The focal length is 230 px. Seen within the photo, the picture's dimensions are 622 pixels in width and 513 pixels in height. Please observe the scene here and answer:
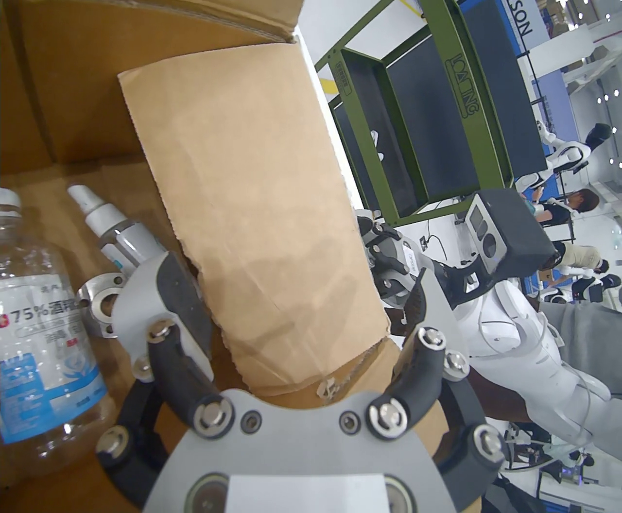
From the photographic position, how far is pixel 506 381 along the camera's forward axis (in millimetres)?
313

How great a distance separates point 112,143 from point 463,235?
344.7 cm

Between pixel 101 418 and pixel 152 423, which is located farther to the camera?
pixel 101 418

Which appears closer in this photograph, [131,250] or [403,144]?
[131,250]

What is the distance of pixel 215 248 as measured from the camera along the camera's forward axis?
5.70 inches

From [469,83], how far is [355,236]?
70.5 cm

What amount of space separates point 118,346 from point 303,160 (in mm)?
223

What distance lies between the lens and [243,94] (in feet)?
0.48

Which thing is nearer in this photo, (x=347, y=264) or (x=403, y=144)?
(x=347, y=264)

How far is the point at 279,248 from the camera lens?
0.510ft

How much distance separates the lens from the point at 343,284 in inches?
6.74

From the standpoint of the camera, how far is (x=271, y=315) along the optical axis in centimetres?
15.3

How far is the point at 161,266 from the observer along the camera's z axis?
3.71 inches

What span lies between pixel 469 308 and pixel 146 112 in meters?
0.33

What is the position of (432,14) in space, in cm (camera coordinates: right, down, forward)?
(34.2, -64.5, 55.1)

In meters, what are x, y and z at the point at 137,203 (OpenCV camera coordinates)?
(-0.161, -0.054, 0.220)

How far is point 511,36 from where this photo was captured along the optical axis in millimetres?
3355
